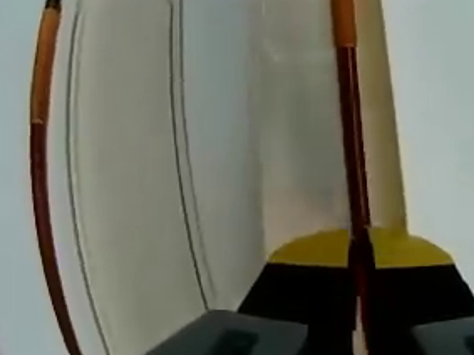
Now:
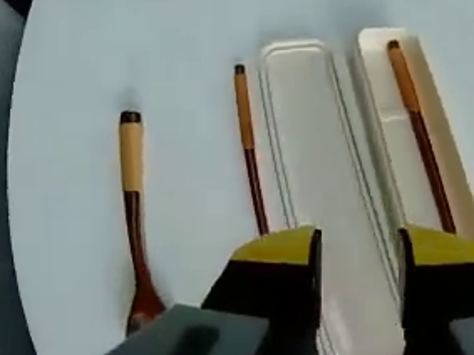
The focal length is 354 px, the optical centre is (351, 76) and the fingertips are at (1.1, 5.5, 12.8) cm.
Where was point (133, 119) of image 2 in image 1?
out of view
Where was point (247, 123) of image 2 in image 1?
[40, 75]
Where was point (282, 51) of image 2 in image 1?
out of view
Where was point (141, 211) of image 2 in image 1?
out of view
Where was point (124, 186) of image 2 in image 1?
out of view
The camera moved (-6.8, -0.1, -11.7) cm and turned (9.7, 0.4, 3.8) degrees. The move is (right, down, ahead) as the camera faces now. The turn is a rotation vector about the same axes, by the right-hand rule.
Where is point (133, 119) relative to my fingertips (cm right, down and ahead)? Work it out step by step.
Same point in image 1: out of view, so can't triangulate
Depth by eye ~ 20.1 cm
Right of the camera ~ -14.5 cm
Down from the camera ~ 2.9 cm
From the fingertips = (right, down, depth) - fingertips = (-14.5, 2.9, 20.1) - (1.1, 5.5, 12.8) = (-15.6, -2.6, 7.3) cm
Is that point where the fingertips would close? no
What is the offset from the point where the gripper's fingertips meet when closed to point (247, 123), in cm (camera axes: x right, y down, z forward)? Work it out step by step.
Same point in image 1: (40, 75)
Lens distortion: too large to triangulate
Depth by eye ~ 22.5 cm
Right of the camera ~ -6.9 cm
Down from the camera ~ 3.1 cm
From the fingertips = (right, down, depth) - fingertips = (-6.9, 3.1, 22.5) - (1.1, 5.5, 12.8) = (-8.0, -2.4, 9.7) cm
Is that point where the fingertips would close? no
